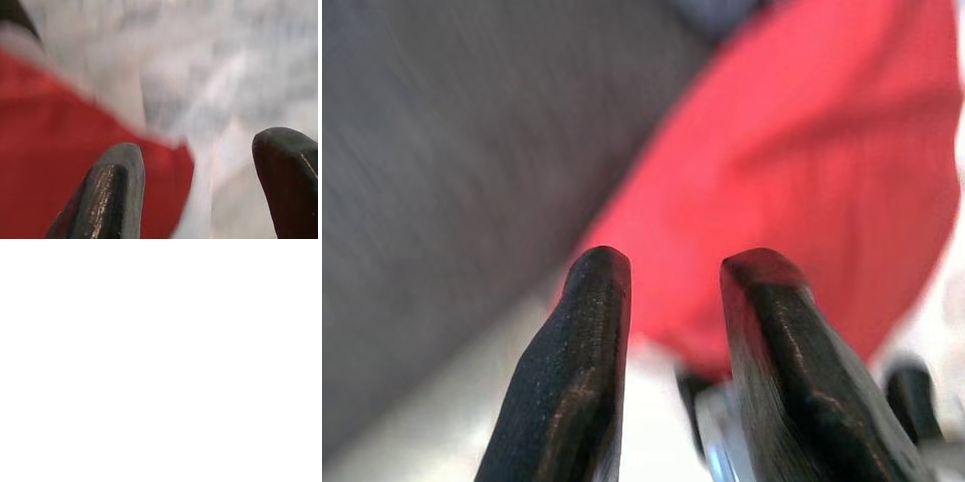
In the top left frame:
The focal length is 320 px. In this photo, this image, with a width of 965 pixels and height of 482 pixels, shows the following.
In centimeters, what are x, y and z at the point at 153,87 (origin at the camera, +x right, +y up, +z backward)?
(-1.3, 7.1, -75.3)

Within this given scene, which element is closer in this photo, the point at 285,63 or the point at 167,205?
the point at 167,205

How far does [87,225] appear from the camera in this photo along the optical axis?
0.06 m

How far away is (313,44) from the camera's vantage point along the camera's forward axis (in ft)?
2.41

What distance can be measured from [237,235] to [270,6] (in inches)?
20.93

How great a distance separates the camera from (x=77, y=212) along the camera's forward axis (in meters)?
0.06

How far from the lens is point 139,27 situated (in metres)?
0.81

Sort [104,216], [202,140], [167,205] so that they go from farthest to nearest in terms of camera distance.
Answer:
[202,140] > [167,205] > [104,216]

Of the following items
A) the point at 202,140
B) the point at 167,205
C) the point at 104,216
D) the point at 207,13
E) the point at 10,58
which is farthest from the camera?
the point at 207,13

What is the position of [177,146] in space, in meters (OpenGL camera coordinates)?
(0.037, -0.057, -0.646)

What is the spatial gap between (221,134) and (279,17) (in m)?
0.31

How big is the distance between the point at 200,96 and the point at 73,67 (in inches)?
12.97

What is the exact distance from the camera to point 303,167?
0.229ft

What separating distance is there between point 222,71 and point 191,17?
0.16m

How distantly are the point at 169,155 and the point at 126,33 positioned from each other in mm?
365

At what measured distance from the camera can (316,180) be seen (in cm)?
6.6

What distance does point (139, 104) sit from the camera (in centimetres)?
74.6

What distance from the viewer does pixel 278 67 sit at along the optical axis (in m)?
0.73

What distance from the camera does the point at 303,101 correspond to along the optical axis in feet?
2.30

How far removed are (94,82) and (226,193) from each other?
407mm

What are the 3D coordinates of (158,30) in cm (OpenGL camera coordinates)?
(-0.2, 21.3, -79.5)
